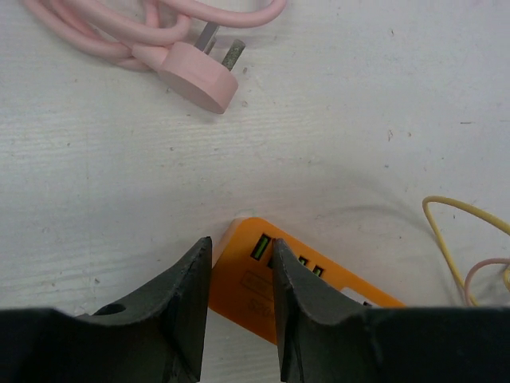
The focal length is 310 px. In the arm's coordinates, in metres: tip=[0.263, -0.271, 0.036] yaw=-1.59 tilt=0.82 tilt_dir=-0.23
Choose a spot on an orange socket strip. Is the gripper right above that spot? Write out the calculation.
Orange socket strip: at (241, 278)
Going straight down, the gripper lands at: (242, 245)
Offset right in the image: about -0.002 m
Offset up in the image: about -0.015 m
Image right, in the arm's axes = (cos(yaw), sin(yaw)) = (cos(-1.59), sin(-1.59)) = (-0.019, -1.000)
Image up, in the arm's axes = (-sin(yaw), cos(yaw)) = (1.000, -0.019)
Move = offset right * image right + offset up * image up = -0.002 * (-0.019, -1.000) + (-0.015) * (1.000, -0.019) = (-0.015, 0.002) m
Target = tip + move = (0.263, -0.271) + (-0.015, 0.002) = (0.248, -0.269) m
Distance to move = sqrt((-0.015)^2 + 0.002^2) = 0.015 m
Lined up (within 0.02 m)? 0.015 < 0.02, so yes
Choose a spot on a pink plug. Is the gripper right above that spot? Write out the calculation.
Pink plug: at (204, 80)
Going straight down, the gripper lands at: (242, 245)
Offset right in the image: about -0.018 m
Offset up in the image: about 0.075 m
Image right, in the arm's axes = (cos(yaw), sin(yaw)) = (cos(-1.59), sin(-1.59)) = (-0.019, -1.000)
Image up, in the arm's axes = (-sin(yaw), cos(yaw)) = (1.000, -0.019)
Move = offset right * image right + offset up * image up = -0.018 * (-0.019, -1.000) + 0.075 * (1.000, -0.019) = (0.075, 0.017) m
Target = tip + move = (0.263, -0.271) + (0.075, 0.017) = (0.338, -0.254) m
Distance to move = sqrt(0.075^2 + 0.017^2) = 0.077 m
Lined up (within 0.02 m)? 0.077 >= 0.02, so no
